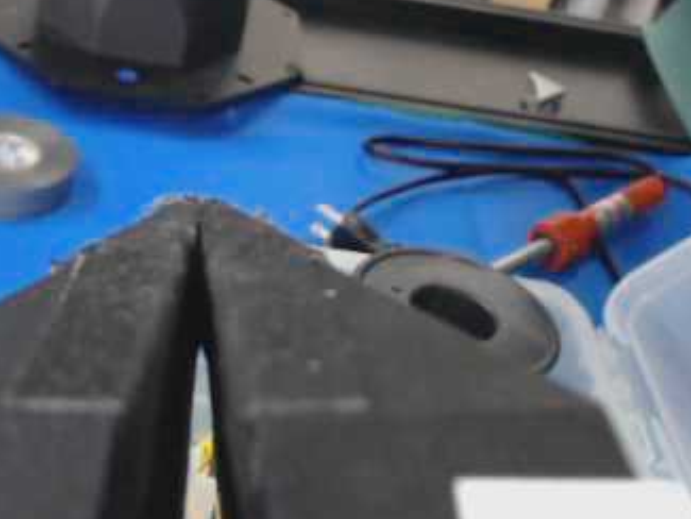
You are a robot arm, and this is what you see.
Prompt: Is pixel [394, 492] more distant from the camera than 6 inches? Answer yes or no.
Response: no

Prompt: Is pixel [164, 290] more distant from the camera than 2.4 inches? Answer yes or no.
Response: yes

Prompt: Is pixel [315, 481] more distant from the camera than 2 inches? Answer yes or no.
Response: yes

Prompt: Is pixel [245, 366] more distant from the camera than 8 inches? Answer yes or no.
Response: no

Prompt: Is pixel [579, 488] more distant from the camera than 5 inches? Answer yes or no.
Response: no

